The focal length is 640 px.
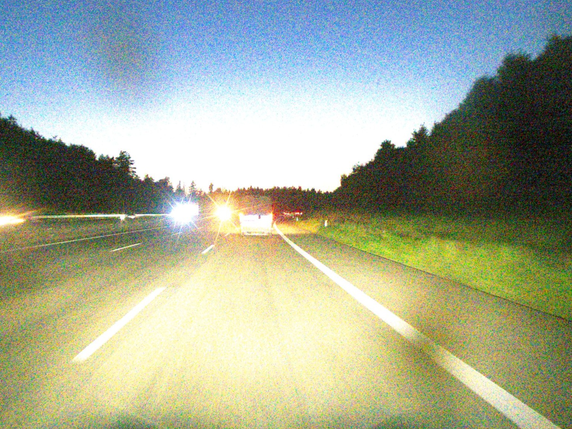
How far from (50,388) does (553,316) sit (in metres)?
7.90

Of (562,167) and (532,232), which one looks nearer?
(532,232)

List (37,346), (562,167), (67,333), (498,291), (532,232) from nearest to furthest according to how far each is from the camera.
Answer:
(37,346), (67,333), (498,291), (532,232), (562,167)

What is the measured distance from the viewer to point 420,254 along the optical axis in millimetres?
20656

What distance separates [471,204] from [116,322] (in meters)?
21.4

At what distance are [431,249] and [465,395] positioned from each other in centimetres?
1478

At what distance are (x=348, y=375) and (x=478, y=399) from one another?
1252 millimetres

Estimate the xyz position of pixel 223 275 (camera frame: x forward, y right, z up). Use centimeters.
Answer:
(1598, -157, -144)

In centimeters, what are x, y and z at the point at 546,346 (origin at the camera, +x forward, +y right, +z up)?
(796, 318, -153)

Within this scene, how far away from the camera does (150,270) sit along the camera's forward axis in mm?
16847

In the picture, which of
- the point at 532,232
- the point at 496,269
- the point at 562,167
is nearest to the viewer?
the point at 496,269

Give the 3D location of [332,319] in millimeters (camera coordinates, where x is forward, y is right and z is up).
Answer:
(9500, 678, -1483)

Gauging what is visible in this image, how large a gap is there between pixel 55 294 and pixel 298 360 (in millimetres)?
6444

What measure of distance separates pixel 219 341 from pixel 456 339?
9.82 feet

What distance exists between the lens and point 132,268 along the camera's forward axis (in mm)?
17423

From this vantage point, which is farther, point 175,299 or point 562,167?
point 562,167

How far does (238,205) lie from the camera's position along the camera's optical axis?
37930 millimetres

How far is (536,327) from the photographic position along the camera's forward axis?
923 cm

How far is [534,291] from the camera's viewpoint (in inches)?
474

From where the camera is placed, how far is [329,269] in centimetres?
1815

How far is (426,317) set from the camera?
32.4ft

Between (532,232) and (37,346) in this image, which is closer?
(37,346)

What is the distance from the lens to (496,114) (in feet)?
174
